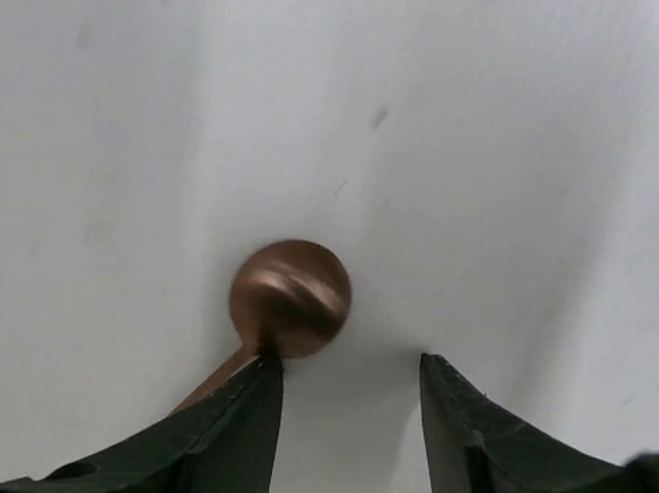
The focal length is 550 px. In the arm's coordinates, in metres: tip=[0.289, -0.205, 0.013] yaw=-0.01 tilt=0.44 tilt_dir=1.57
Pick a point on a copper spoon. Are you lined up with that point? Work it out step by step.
Copper spoon: pixel (290, 290)
Where the gripper would land: (347, 365)
Error right in the image ≈ -0.012 m
Error up in the image ≈ 0.026 m
Image right, in the arm's axes = (cos(yaw), sin(yaw)) = (cos(-0.01), sin(-0.01)) = (1.000, -0.010)
Image up, in the arm's axes = (-sin(yaw), cos(yaw)) = (0.010, 1.000)
Move = error right * image right + error up * image up = -0.012 * (1.000, -0.010) + 0.026 * (0.010, 1.000) = (-0.012, 0.026) m
Goal = tip + move = (0.289, -0.205) + (-0.012, 0.026) = (0.277, -0.179) m
Length of the move = sqrt((-0.012)^2 + 0.026^2) = 0.029 m
Lined up (within 0.02 m)? 0.029 >= 0.02, so no
